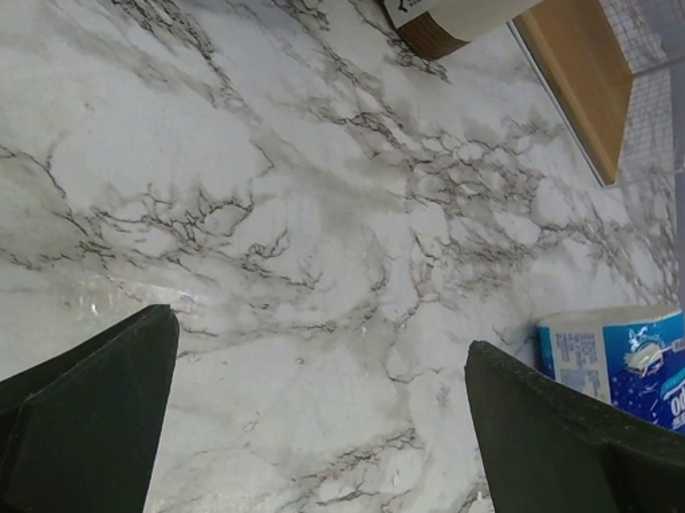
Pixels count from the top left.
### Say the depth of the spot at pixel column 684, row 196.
31 inches

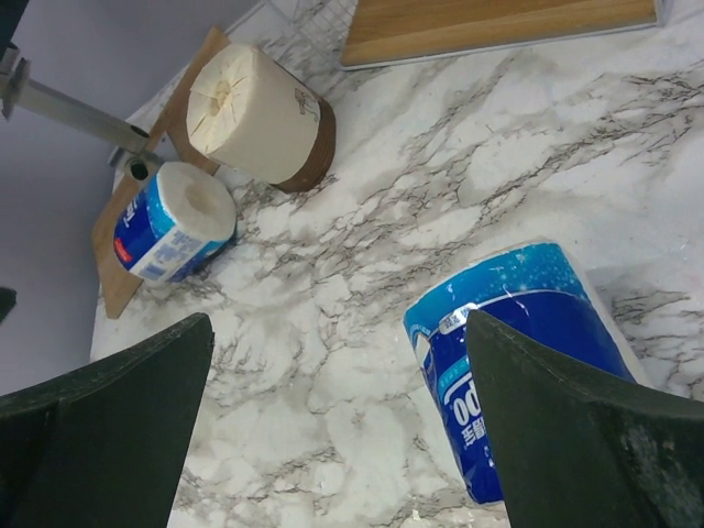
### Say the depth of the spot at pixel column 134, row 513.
4 inches

